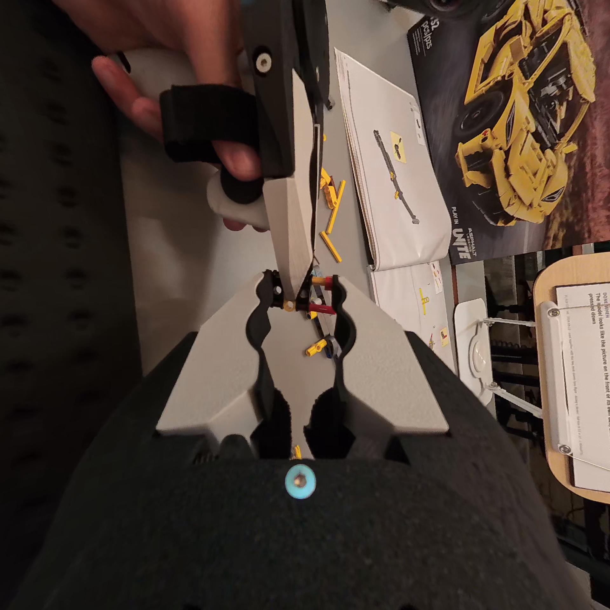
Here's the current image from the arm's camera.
1. What is the depth value of pixel 334,68?
0.30 m
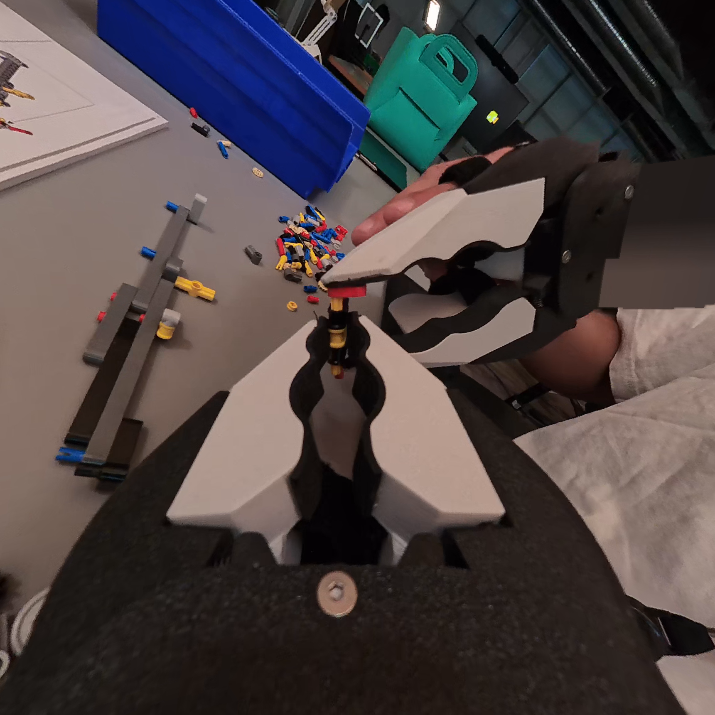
2. What is the depth value of pixel 676,391?
0.28 m
